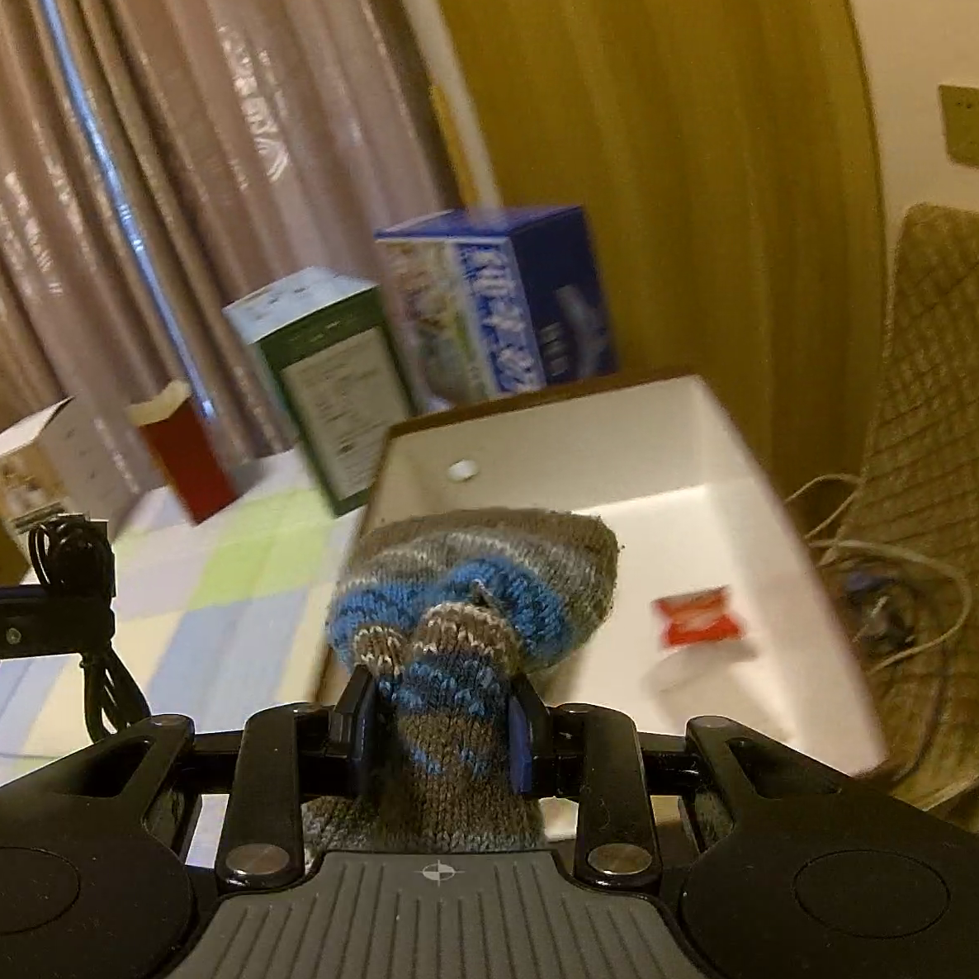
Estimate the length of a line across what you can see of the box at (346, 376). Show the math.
Real span ~ 11.6 cm
Edge pixels: (286, 409), (395, 350)
Span in the image = sqrt((395 - 286)**2 + (409 - 350)**2) = 124 px
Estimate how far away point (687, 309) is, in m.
0.66
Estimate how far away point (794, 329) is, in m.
0.67
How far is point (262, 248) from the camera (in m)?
1.38
